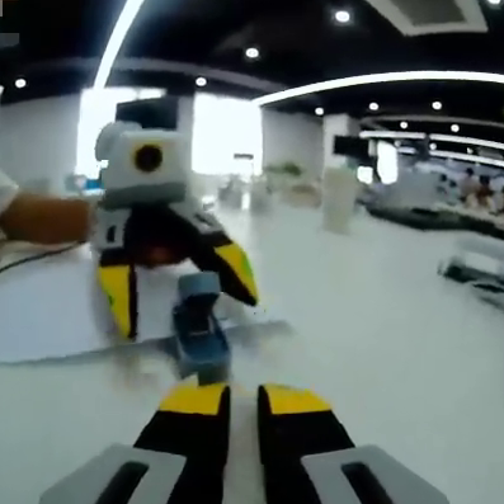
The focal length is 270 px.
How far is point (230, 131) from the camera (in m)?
5.03
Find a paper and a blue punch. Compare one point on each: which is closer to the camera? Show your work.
Paper: pixel (43, 310), depth: about 19.9 cm
Blue punch: pixel (202, 347), depth: about 13.7 cm
Depths: 13.7 < 19.9
Answer: blue punch
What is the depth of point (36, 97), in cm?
294.5
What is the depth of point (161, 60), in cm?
338.9
